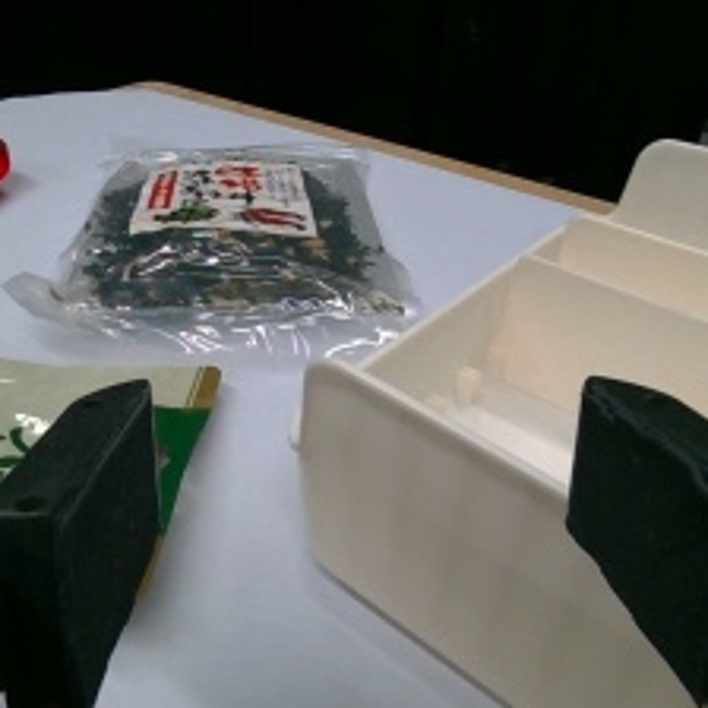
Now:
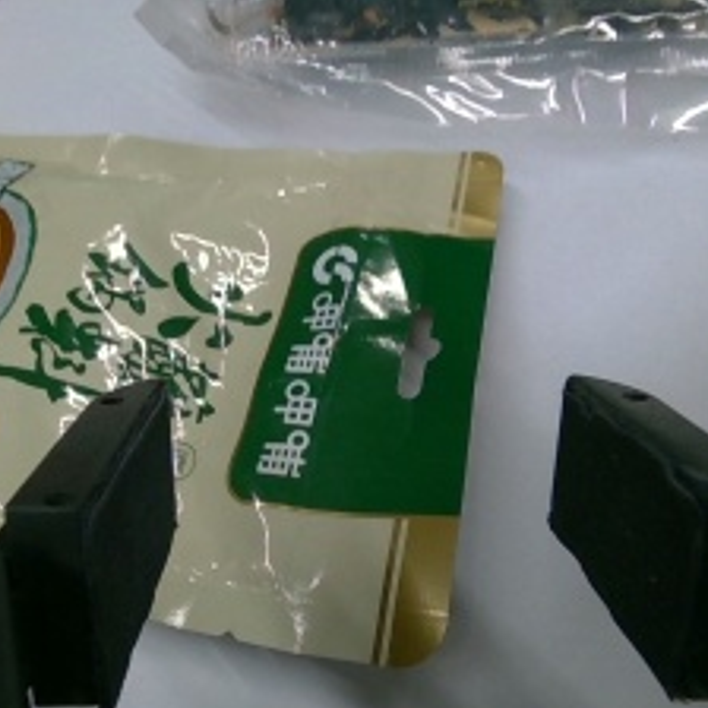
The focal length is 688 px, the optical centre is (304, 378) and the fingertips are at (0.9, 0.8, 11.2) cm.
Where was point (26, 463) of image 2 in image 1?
out of view
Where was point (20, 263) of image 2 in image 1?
out of view
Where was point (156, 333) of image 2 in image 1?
out of view
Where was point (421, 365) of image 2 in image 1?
[159, 469]
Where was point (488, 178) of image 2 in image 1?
[212, 379]
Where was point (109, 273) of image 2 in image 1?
out of view
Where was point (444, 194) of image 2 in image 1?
[185, 387]
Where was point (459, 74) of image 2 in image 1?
[201, 325]
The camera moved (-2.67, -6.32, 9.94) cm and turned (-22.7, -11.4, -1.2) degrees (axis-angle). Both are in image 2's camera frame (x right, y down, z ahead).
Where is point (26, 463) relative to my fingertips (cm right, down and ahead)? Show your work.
Match in image 1: out of view, so can't triangulate
Depth by eye ≈ 14.7 cm
Right of the camera = (x - centre x) * depth / focal length = (26 - 304) * 14.7 / 688 = -5.9 cm
Down from the camera = (y - centre y) * depth / focal length = (463 - 378) * 14.7 / 688 = 1.8 cm
From the fingertips = (right, down, depth) - fingertips = (-5.9, 1.8, 14.7) - (0.9, 0.8, 11.2) = (-6.8, 1.0, 3.5) cm
Would closing now pinch that exact spot? no
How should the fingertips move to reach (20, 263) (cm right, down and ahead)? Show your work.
Match in image 1: out of view, so can't triangulate
Depth by eye ≈ 17.1 cm
Right of the camera = (x - centre x) * depth / focal length = (20 - 304) * 17.1 / 688 = -7.1 cm
Down from the camera = (y - centre y) * depth / focal length = (263 - 378) * 17.1 / 688 = -2.9 cm
From the fingertips = (right, down, depth) - fingertips = (-7.1, -2.9, 17.1) - (0.9, 0.8, 11.2) = (-8.0, -3.7, 5.9) cm
Would closing now pinch that exact spot? no
